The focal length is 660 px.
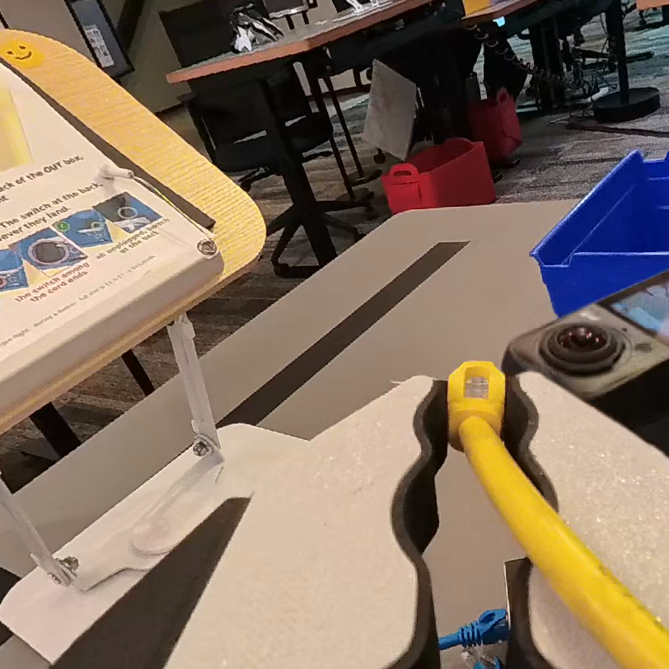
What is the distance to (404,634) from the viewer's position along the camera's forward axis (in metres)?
0.069

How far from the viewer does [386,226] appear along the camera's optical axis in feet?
3.247

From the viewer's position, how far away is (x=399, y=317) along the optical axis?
0.707 m

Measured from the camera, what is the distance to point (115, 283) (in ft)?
1.443

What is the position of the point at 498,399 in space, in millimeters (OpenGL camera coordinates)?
(31, -12, -120)

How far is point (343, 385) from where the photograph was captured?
61.7 cm

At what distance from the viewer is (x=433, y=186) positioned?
2.911 metres

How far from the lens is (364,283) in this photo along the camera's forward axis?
2.712 feet

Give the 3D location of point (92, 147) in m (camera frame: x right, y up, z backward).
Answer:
(-0.149, 0.117, -0.512)

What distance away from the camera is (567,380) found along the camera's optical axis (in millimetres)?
172

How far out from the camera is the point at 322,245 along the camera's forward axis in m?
2.924

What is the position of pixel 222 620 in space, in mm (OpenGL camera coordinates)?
(-12, -33, -75)
